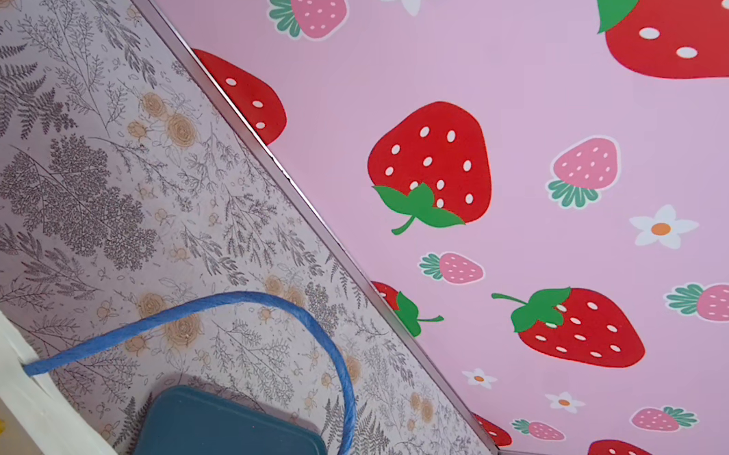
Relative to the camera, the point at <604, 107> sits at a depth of 47 centimetres.
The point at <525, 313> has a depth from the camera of 69 centimetres.
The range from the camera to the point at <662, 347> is 64 centimetres.
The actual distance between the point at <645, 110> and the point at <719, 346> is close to 34 centimetres.
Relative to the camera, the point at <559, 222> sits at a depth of 57 centimetres.
